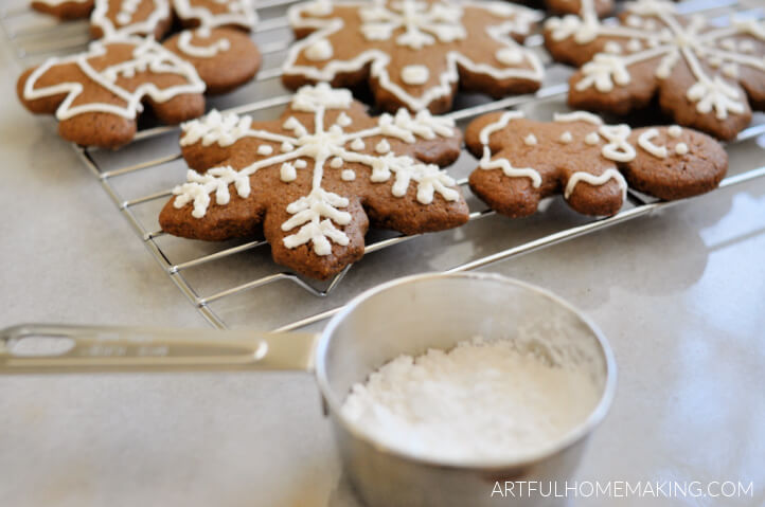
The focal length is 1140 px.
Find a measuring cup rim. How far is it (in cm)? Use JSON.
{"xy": [468, 465], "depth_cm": 24.4}
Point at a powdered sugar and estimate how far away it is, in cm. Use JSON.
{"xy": [472, 401], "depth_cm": 27.3}
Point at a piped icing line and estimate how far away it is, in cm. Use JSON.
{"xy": [321, 158], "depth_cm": 34.9}
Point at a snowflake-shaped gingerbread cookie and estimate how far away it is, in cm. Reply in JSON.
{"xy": [317, 179], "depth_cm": 34.1}
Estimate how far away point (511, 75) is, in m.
0.405
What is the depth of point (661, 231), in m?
0.363
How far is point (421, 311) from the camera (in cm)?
29.2
